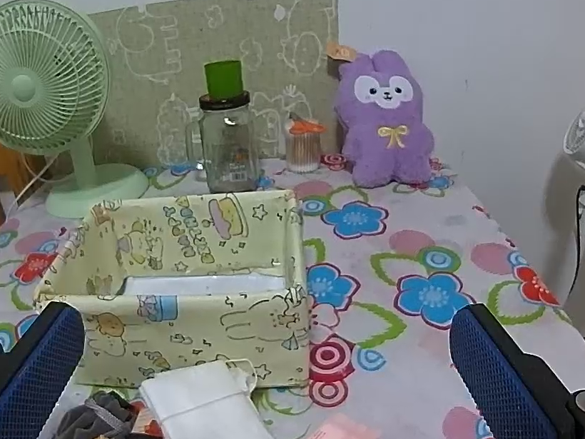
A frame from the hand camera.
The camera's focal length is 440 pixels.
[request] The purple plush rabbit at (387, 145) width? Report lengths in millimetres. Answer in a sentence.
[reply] To grasp the purple plush rabbit at (387, 145), the gripper must open about 119 millimetres.
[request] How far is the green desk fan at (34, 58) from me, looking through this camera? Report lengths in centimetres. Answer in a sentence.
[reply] Seen from the camera, the green desk fan at (34, 58) lies at a depth of 47.3 centimetres.
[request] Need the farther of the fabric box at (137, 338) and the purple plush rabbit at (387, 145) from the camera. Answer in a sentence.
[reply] Of the fabric box at (137, 338) and the purple plush rabbit at (387, 145), the one farther from the camera is the purple plush rabbit.
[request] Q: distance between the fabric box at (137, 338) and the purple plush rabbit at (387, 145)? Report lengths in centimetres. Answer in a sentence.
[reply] A string stretched from the fabric box at (137, 338) to the purple plush rabbit at (387, 145) would measure 44.0 centimetres.
